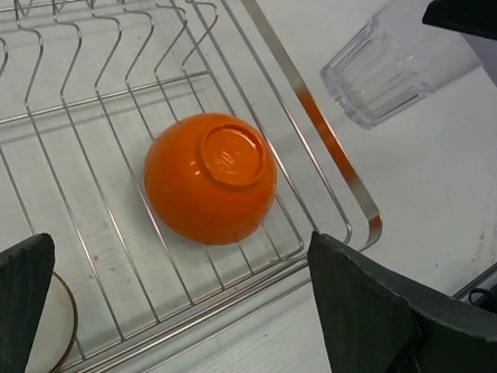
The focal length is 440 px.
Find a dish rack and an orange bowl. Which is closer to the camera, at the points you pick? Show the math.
Dish rack: at (19, 74), depth ≈ 38.9 cm
Orange bowl: at (210, 169), depth ≈ 32.3 cm
Compare the depths: 32.3 < 38.9
Closer to the camera: orange bowl
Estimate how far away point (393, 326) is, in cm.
9.0
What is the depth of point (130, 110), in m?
0.412
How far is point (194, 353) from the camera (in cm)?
35.2
